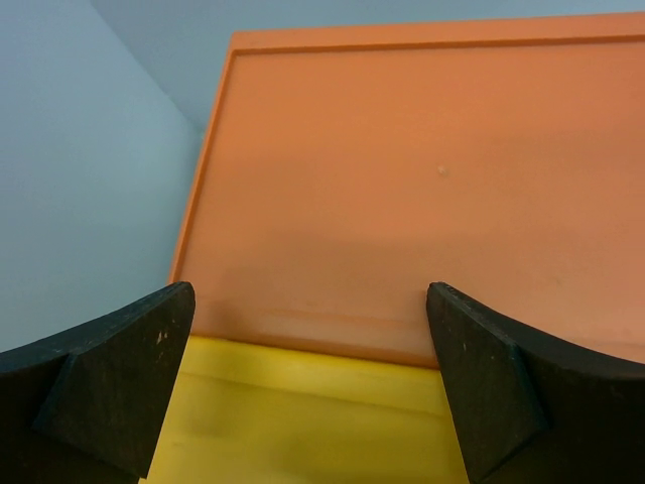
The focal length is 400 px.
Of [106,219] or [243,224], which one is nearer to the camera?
[243,224]

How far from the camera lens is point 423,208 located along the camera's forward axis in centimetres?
16.2

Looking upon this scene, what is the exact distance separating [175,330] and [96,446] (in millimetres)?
48

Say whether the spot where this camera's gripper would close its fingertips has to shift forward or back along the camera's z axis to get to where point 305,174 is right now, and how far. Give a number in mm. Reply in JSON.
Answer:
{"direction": "forward", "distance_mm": 27}

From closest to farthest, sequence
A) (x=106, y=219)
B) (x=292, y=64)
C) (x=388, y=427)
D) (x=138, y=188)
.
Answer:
(x=388, y=427) → (x=292, y=64) → (x=106, y=219) → (x=138, y=188)

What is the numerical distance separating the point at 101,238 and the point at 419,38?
29.5 cm

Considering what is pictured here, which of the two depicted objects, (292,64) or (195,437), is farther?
(292,64)

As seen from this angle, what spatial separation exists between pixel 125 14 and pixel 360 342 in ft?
1.210

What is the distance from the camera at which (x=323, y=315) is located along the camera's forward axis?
0.156 meters

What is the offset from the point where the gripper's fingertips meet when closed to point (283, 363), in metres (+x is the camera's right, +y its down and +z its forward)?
(-0.010, 0.029, 0.003)

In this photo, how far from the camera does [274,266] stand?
0.547ft

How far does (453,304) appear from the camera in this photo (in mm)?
123

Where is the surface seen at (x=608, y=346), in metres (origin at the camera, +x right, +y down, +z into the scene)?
(0.098, 0.034, 0.134)

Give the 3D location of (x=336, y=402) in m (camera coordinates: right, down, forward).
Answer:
(0.004, 0.057, 0.146)

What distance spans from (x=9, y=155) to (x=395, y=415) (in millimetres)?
289

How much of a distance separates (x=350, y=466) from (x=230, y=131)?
15.4cm

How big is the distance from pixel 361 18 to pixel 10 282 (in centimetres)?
34.7

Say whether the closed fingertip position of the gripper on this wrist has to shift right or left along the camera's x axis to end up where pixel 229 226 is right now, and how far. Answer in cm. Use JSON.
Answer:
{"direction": "left", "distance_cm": 3.7}

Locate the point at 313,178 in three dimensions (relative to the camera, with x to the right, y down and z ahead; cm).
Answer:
(-0.5, -3.0, 17.6)

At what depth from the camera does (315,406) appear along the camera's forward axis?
147mm

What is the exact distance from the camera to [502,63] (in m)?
0.174

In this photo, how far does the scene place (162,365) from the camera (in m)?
0.122

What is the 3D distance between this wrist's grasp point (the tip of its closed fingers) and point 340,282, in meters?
0.016

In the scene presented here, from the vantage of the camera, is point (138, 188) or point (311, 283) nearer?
point (311, 283)

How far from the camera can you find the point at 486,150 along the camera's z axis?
164 mm

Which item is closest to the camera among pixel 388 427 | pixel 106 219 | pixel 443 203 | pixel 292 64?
pixel 388 427

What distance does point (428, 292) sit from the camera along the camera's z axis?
0.493ft
